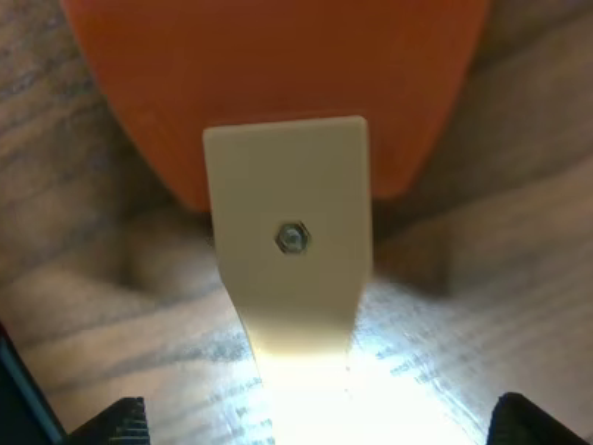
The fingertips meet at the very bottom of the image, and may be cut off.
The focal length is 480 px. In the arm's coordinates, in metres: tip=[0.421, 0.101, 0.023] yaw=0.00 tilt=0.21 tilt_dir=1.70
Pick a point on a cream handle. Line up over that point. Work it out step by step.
Cream handle: at (287, 167)
Where the gripper would land: (293, 395)
Gap right in the image ≈ -0.001 m
Gap up in the image ≈ 0.052 m
Image right, in the arm's axes = (cos(yaw), sin(yaw)) = (cos(0.00), sin(0.00)) = (1.000, 0.000)
Image up, in the arm's axes = (-sin(yaw), cos(yaw)) = (0.000, 1.000)
Move = gap right × image right + gap up × image up = -0.001 × (1.000, 0.000) + 0.052 × (0.000, 1.000) = (-0.001, 0.052) m
Target = tip + move = (0.421, 0.101) + (-0.001, 0.052) = (0.420, 0.153) m
Distance to move = √((-0.001)² + 0.052²) = 0.052 m
Already lined up (within 0.02 m)? 0.052 ≥ 0.02, so no
